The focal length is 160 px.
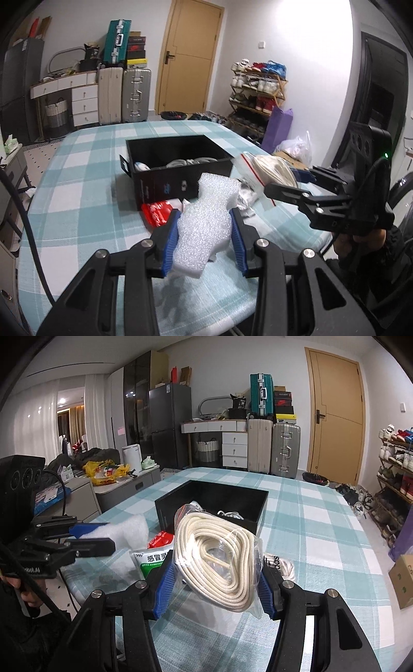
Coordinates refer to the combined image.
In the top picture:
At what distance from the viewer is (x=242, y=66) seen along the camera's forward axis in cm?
154.3

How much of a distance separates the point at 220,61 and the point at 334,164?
241.2 centimetres

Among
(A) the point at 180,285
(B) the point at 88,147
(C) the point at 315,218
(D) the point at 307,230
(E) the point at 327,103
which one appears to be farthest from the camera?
(E) the point at 327,103

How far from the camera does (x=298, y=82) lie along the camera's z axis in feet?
4.058

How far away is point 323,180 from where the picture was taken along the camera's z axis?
0.183m

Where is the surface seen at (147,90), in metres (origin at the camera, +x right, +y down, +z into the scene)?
(-0.702, -0.982, 1.653)

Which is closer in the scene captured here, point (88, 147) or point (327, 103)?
point (88, 147)

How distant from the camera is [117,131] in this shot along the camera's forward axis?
0.497 meters

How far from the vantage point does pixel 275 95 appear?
134.5 cm

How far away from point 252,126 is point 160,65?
164.3 centimetres

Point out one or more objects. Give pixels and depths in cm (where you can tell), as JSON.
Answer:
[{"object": "white foam block", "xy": [206, 219], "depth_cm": 10.8}, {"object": "red packet", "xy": [157, 213], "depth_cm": 20.8}, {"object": "checked tablecloth", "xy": [77, 202], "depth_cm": 20.9}, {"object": "open black box", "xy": [178, 165]}]

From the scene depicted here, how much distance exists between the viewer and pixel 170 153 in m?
0.339

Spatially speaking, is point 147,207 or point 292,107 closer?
point 147,207

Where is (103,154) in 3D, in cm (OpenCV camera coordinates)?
(-26.9, -4.6, 35.4)

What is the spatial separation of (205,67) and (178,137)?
258.3cm

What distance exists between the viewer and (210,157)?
33.7 centimetres

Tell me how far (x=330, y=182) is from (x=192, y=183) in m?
0.217

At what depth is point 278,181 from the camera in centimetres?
16.8
